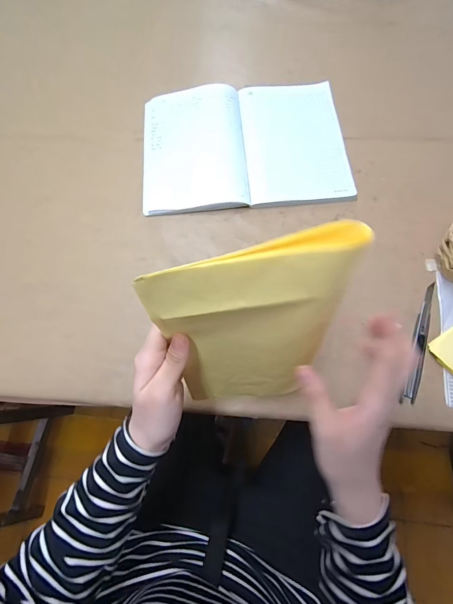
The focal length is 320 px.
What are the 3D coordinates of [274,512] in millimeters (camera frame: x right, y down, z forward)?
(74, 324, 487)

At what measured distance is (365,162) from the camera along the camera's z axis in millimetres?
527

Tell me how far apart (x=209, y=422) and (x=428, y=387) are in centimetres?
56.9

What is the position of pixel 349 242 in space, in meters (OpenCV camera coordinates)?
(0.080, -0.039, 0.206)

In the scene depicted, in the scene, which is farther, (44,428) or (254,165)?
(44,428)

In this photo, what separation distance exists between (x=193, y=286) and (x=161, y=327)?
0.226 ft

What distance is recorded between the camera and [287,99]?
569 millimetres

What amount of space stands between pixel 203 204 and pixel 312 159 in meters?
0.198

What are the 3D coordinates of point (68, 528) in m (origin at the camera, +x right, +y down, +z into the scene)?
(-0.145, 0.208, 0.291)

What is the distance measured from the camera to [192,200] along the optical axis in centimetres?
51.2

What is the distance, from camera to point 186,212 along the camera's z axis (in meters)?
0.509

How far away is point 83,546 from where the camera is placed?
0.289 m

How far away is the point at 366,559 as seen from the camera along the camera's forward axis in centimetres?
26.6

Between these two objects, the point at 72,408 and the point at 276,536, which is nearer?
the point at 276,536

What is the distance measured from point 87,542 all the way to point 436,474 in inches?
44.25

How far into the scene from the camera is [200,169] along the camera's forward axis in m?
0.530

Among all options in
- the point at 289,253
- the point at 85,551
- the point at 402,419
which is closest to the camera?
the point at 289,253

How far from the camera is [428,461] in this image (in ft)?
3.335

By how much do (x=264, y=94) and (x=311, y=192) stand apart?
221 mm

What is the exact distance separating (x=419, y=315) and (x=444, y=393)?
0.105 m

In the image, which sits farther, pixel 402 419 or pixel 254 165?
pixel 254 165

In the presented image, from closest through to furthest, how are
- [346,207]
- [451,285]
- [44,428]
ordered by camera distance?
[451,285]
[346,207]
[44,428]

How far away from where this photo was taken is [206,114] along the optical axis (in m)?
0.555
